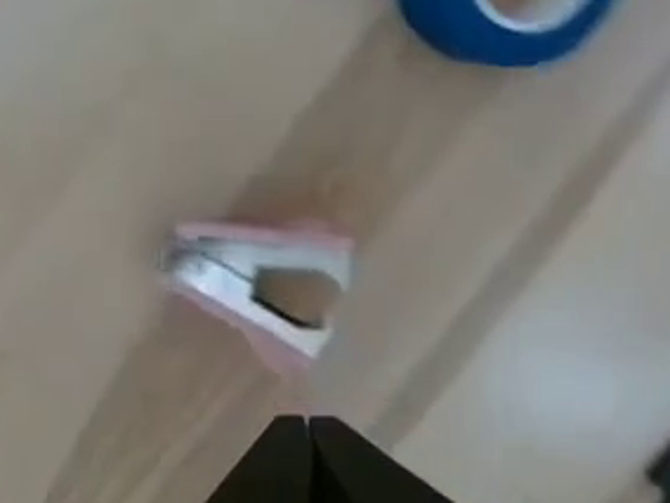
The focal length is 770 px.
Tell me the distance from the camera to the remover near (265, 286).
0.242 m
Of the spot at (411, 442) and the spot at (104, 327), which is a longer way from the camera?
the spot at (411, 442)
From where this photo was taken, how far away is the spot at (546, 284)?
0.284 m
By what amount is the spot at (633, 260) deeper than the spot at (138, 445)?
0.042 m
